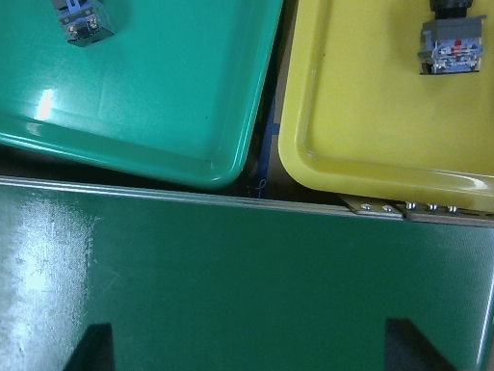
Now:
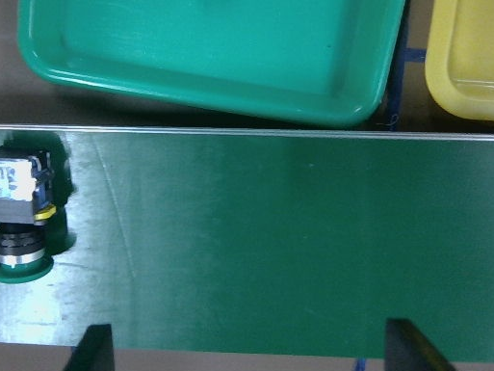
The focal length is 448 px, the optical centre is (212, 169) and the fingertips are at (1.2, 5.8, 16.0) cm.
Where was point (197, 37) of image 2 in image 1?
[93, 102]
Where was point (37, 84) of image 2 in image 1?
out of view
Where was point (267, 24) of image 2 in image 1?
[153, 95]
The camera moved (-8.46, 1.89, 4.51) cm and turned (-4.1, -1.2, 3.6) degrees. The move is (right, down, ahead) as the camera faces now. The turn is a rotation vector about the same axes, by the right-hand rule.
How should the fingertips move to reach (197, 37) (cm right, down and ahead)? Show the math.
Same point in image 1: (93, 102)
Lens distortion: small
Without the rotation = (93, 102) rotated by (4.1, 1.2, -3.6) degrees = (97, 77)
Parallax in x = 97 - 197 = -100 px
Pixels from centre = 97 - 212 = -115 px
Depth = (focal length · move right - pixels from centre · move ahead) / parallax = (448 · (-8.46) - (-115) · 4.51) / (-100) = (-3790.08 - (-518.65)) / (-100) = -3271.43 / (-100) = 32.7 cm
Right of the camera = (x - centre x) · depth / focal length = (197 - 212) · 32.7 / 448 = -1.1 cm
Down from the camera = (y - centre y) · depth / focal length = (37 - 169) · 32.7 / 448 = -9.6 cm
Offset = (right, down, depth) - fingertips = (-1.1, -9.6, 32.7) - (1.2, 5.8, 16.0) = (-2.3, -15.4, 16.7) cm
Between the fingers? no
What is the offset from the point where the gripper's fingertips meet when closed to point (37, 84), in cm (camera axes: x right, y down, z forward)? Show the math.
Same point in image 1: out of view, so can't triangulate
Depth ≈ 33.8 cm
Right of the camera = (x - centre x) · depth / focal length = (37 - 212) · 33.8 / 448 = -13.2 cm
Down from the camera = (y - centre y) · depth / focal length = (84 - 169) · 33.8 / 448 = -6.4 cm
Offset = (right, down, depth) - fingertips = (-13.2, -6.4, 33.8) - (1.2, 5.8, 16.0) = (-14.4, -12.2, 17.8) cm
Between the fingers? no
